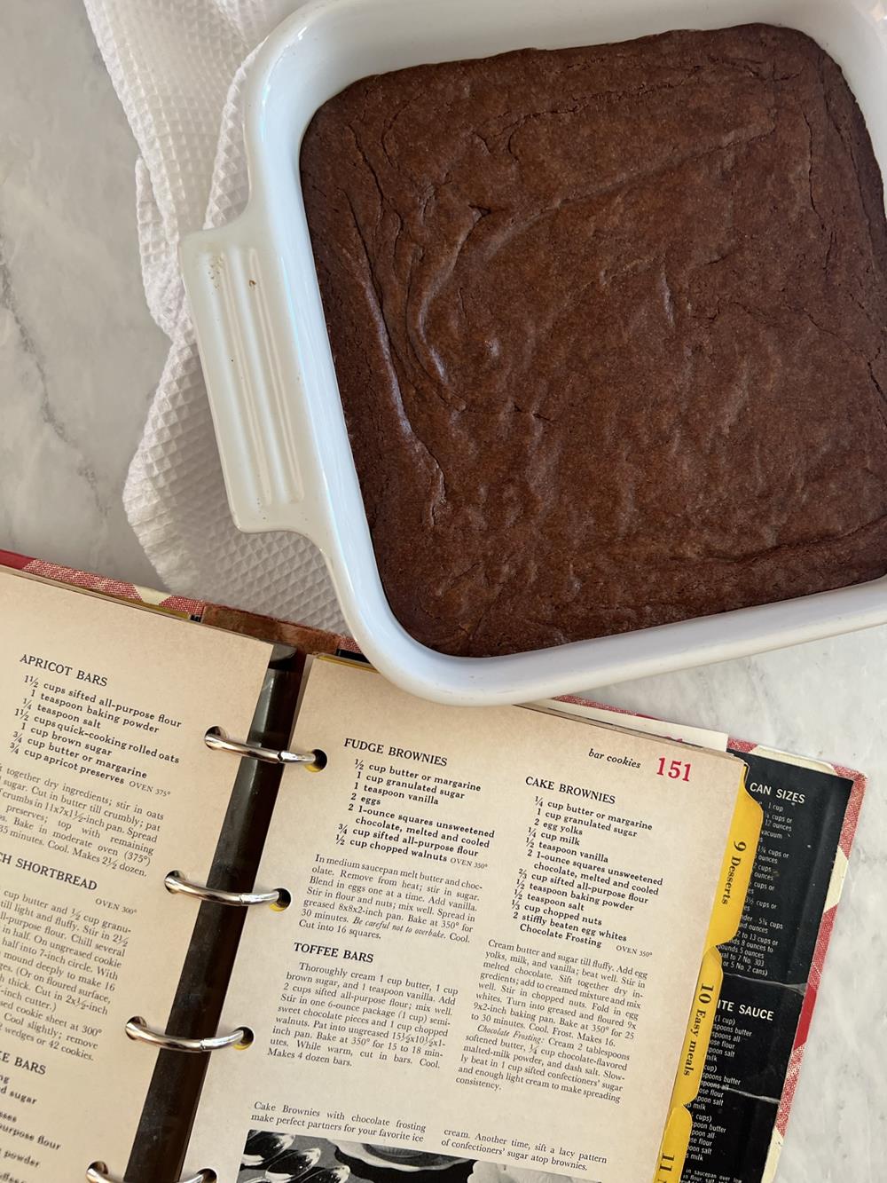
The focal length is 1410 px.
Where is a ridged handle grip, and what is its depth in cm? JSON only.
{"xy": [250, 374], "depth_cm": 47.5}
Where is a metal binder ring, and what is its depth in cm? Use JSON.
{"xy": [187, 1044], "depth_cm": 51.8}
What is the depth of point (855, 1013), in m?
0.57
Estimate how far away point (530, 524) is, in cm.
51.1
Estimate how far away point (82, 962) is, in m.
0.53
